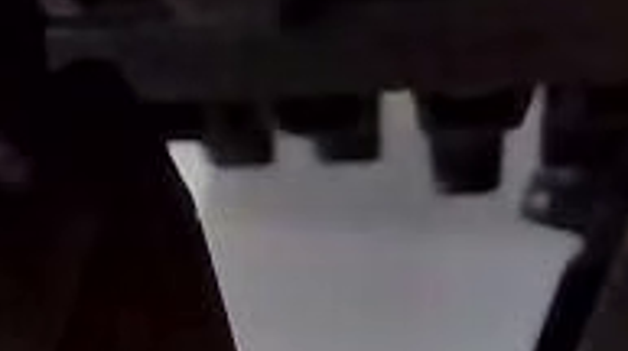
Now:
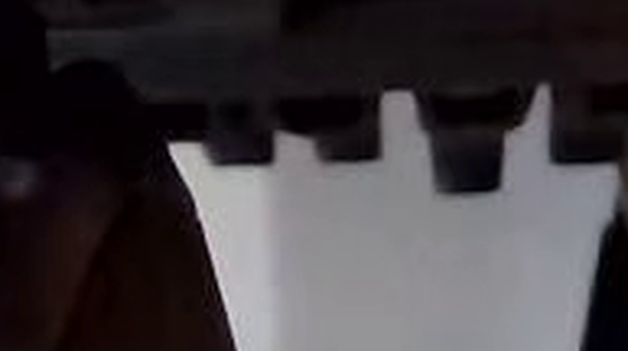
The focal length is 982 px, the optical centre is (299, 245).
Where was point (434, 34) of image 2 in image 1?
on the gripper
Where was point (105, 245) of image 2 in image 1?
on the gripper
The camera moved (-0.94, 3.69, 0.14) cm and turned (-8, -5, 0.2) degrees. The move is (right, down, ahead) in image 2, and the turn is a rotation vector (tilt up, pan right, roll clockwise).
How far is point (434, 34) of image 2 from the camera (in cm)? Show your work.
Same point in image 1: it moves with the camera, so can't triangulate
Estimated depth ≈ 7.3 cm
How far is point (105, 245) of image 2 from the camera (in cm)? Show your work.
Same point in image 1: it moves with the camera, so can't triangulate
Estimated depth ≈ 6.1 cm
